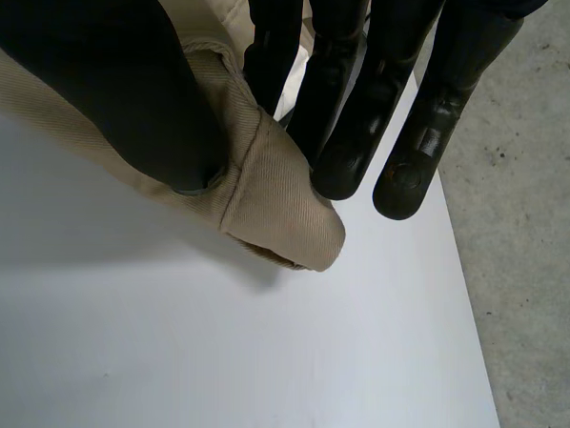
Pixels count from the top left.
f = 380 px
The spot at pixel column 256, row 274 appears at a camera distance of 161 millimeters.
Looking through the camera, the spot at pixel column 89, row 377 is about 100 millimeters away.
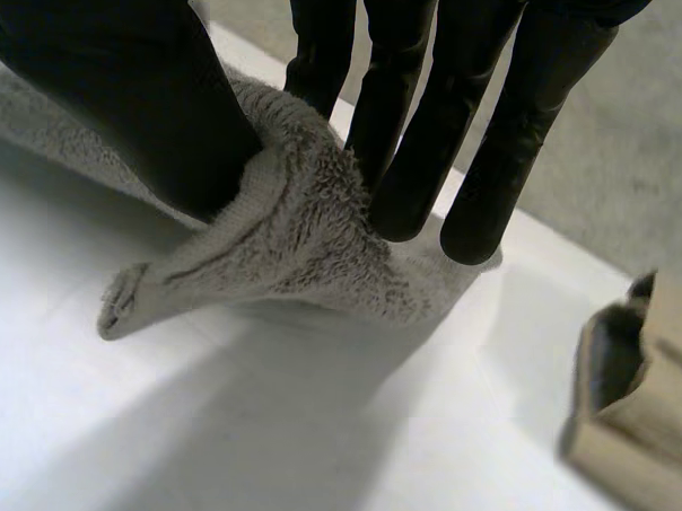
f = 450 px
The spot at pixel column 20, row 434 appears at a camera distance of 141 millimeters.
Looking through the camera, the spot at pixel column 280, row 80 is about 654 millimeters away.
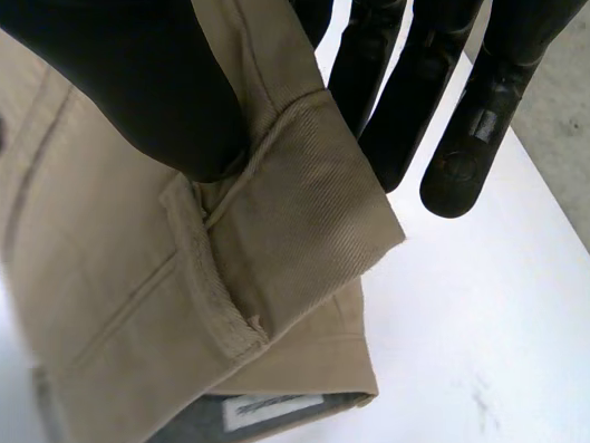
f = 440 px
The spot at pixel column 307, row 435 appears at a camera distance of 286 millimeters.
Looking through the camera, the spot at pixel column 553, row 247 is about 576 millimeters away.
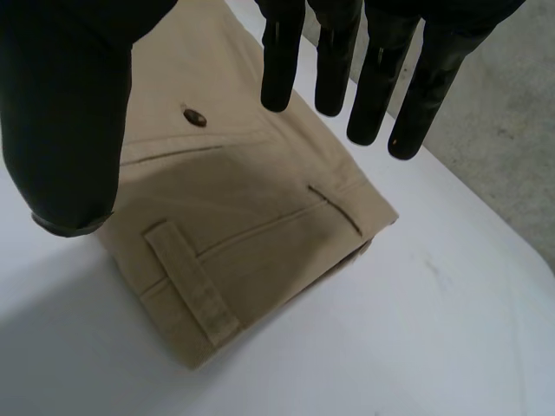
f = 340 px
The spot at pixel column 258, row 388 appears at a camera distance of 162 millimeters.
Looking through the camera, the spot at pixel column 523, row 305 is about 406 millimeters away.
